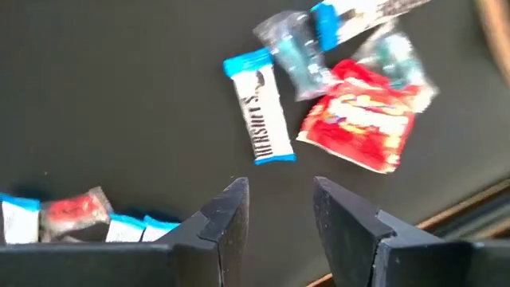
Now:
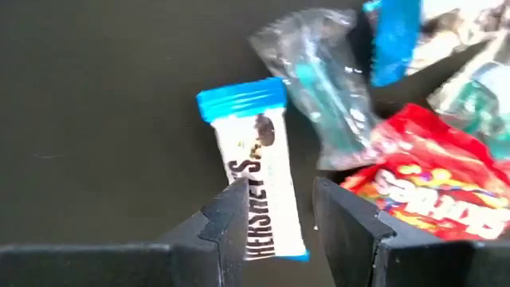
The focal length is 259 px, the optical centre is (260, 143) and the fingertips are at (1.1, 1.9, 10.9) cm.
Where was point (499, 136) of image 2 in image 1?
[396, 75]
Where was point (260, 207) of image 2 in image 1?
[260, 123]
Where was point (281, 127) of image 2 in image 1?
[272, 76]
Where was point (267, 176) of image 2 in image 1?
[263, 104]
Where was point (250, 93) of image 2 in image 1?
[253, 58]
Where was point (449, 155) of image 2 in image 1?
[368, 87]
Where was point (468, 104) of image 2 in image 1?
[377, 57]
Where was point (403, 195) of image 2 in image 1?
[344, 113]
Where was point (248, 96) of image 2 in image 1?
[251, 60]
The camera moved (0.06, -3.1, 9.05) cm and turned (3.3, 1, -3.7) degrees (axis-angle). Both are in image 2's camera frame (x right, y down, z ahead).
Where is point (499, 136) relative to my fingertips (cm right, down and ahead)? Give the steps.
Same point in image 1: (396, 75)
Lens distortion: small
Without the rotation = (396, 75) rotated by (-3.3, -1, 3.7) degrees = (392, 100)
Parallax in x = 392 − 499 = -107 px
Pixels from centre = 392 − 260 = 132 px
Depth = (focal length × move right − pixels from centre × move ahead) ÷ parallax = (259 × 0.06 − 132 × 9.05) ÷ (-107) = (15.54 − 1194.6) ÷ (-107) = -1179.06 ÷ (-107) = 11.0 cm
Right of the camera = (x − centre x) × depth ÷ focal length = (499 − 260) × 11.0 ÷ 259 = 10.2 cm
Down from the camera = (y − centre y) × depth ÷ focal length = (136 − 143) × 11.0 ÷ 259 = -0.3 cm
Offset = (right, down, depth) − fingertips = (10.2, -0.3, 11.0) − (1.1, 1.9, 10.9) = (9.1, -2.2, 0.1) cm
Between the fingers? no
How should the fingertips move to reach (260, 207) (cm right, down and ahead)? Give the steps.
Same point in image 1: (260, 123)
Lens distortion: small
Without the rotation = (260, 123) rotated by (-3.3, -1, 3.7) degrees = (256, 138)
Parallax in y = 138 − 207 = -69 px
Pixels from centre = 138 − 143 = -5 px
Depth = (focal length × move down − pixels from centre × move ahead) ÷ parallax = (259 × (-3.1) − (-5) × 9.05) ÷ (-69) = (-802.9 − (-45.25)) ÷ (-69) = -757.65 ÷ (-69) = 11.0 cm
Right of the camera = (x − centre x) × depth ÷ focal length = (260 − 260) × 11.0 ÷ 259 = 0.0 cm
Down from the camera = (y − centre y) × depth ÷ focal length = (207 − 143) × 11.0 ÷ 259 = 2.7 cm
Offset = (right, down, depth) − fingertips = (0.0, 2.7, 11.0) − (1.1, 1.9, 10.9) = (-1.1, 0.8, 0.1) cm
Between the fingers? yes
